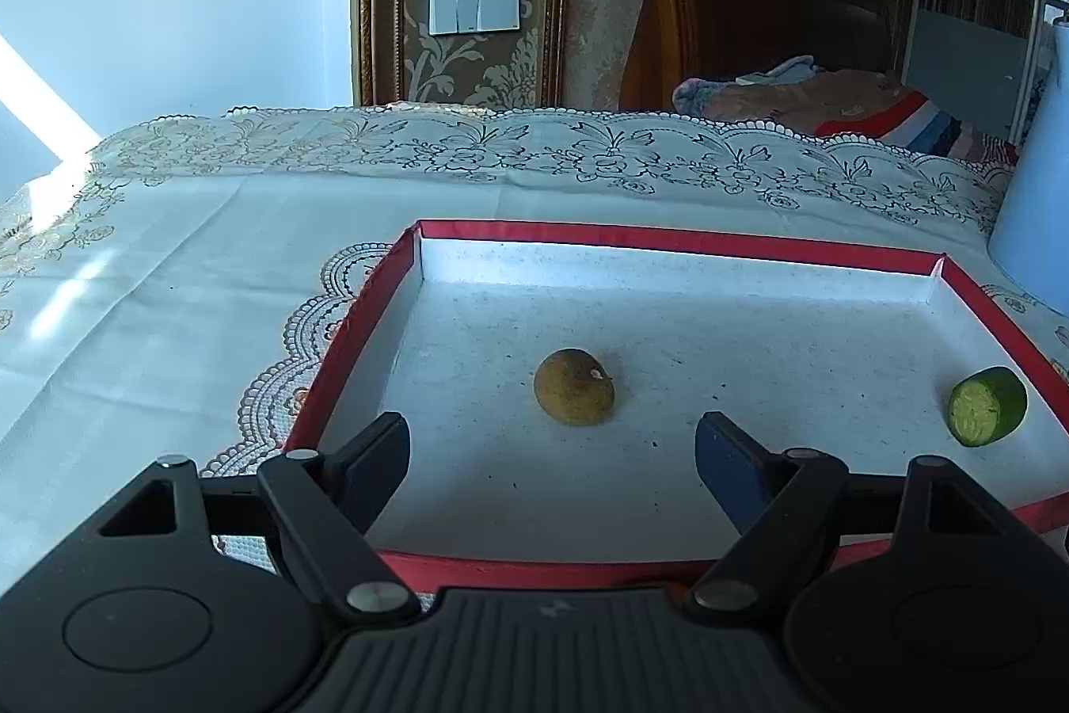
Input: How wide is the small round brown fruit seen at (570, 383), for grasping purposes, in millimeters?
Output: 29 mm
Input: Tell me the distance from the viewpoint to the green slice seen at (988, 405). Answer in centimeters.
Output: 20.0 cm
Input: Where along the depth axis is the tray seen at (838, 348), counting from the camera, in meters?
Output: 0.273 m
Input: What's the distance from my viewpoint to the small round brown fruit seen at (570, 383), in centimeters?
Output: 21.1 cm
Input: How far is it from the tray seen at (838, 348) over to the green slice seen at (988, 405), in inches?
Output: 3.4 in
